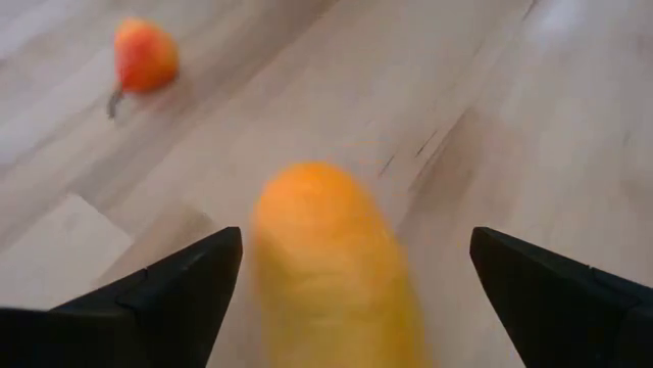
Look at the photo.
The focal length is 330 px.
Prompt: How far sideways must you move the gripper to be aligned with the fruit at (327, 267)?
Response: left: 1.1 centimetres

